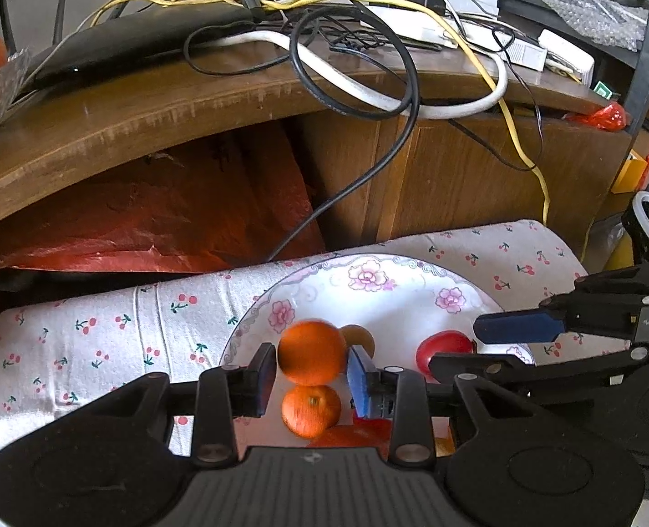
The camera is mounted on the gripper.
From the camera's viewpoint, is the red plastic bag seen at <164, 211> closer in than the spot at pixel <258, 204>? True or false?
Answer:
true
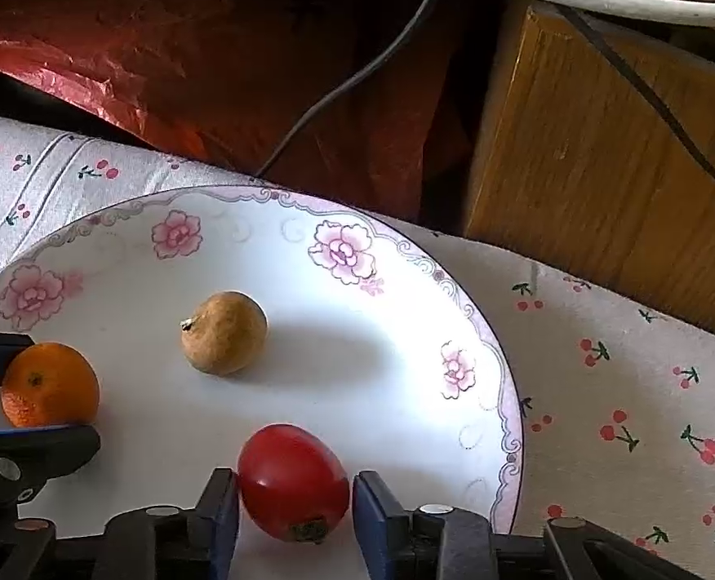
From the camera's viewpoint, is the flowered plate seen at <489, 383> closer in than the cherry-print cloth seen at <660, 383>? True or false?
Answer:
true
